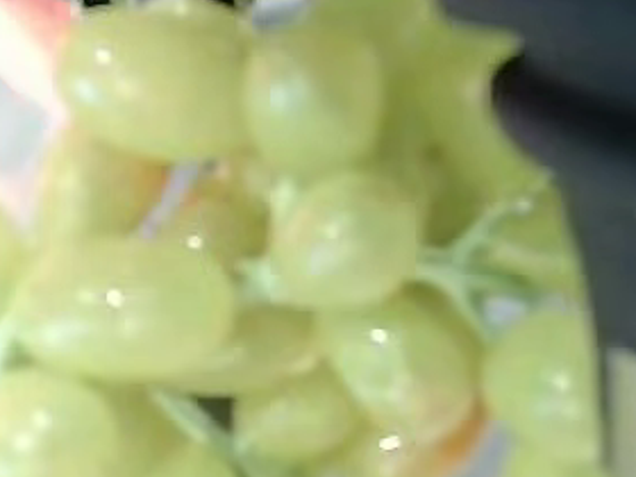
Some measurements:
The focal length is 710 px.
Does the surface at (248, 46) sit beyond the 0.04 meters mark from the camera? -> Yes
